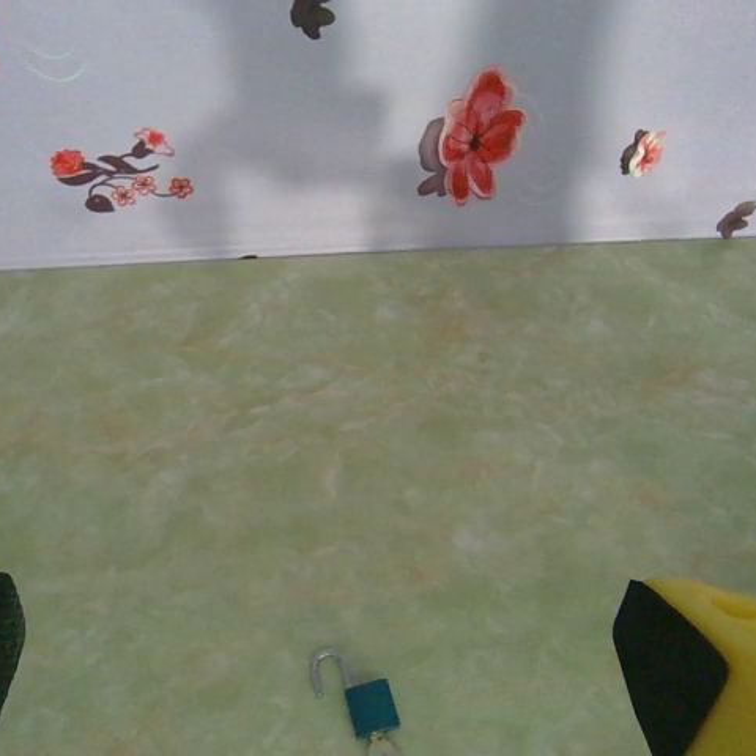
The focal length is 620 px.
How far is the small blue padlock from the end effector fingertips? A rough figure will do. Spell it out.
Answer:
Twenty-eight centimetres
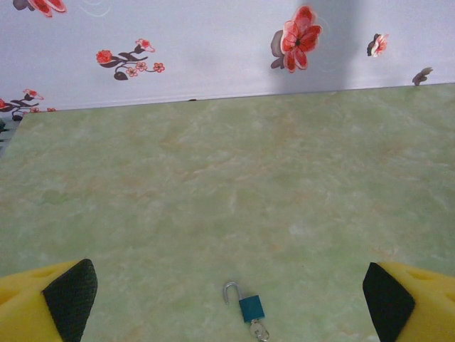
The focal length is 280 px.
How far is the small blue padlock from the end effector fingertips? A rough figure will do. Spell it out.
Answer:
Twenty-six centimetres
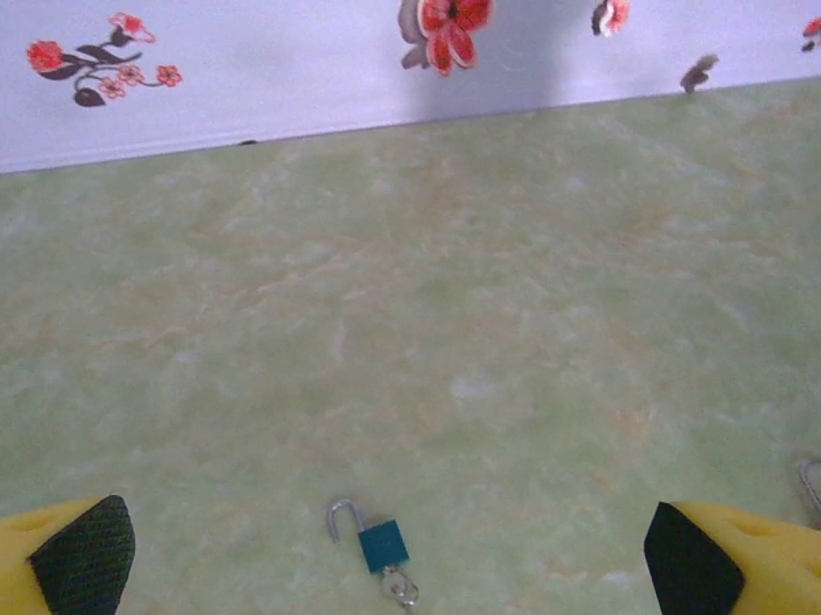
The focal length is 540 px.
How far is the small blue padlock from the end effector fingertips? A rough figure will do. Spell it out.
Answer:
Twenty-five centimetres
